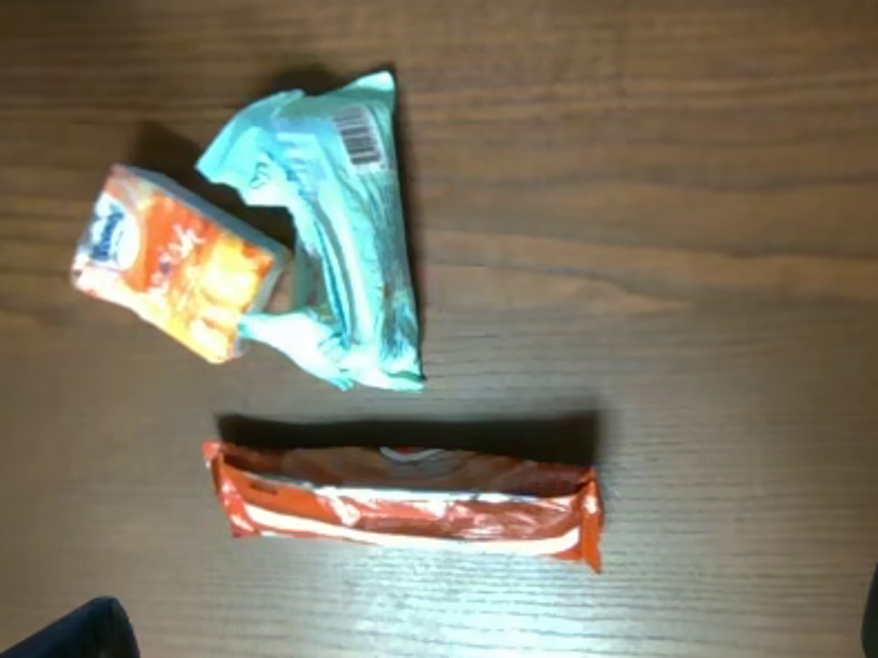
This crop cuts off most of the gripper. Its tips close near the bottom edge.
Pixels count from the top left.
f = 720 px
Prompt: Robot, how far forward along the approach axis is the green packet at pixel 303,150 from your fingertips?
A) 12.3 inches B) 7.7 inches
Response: B

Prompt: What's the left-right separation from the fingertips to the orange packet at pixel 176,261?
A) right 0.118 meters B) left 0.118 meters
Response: B

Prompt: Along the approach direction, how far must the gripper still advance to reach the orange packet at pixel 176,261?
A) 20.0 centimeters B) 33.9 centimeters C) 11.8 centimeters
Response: A

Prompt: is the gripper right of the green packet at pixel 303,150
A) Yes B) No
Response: A

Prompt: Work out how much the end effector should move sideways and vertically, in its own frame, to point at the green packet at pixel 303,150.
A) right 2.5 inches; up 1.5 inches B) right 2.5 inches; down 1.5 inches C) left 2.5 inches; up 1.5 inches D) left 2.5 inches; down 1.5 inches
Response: C

